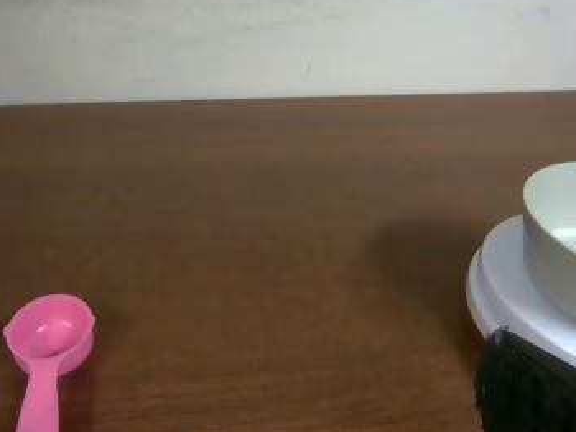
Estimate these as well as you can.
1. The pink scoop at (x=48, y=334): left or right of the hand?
left
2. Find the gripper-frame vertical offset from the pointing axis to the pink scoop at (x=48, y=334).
14.4 centimeters down
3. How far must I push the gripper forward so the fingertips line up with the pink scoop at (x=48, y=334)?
~15.7 centimeters
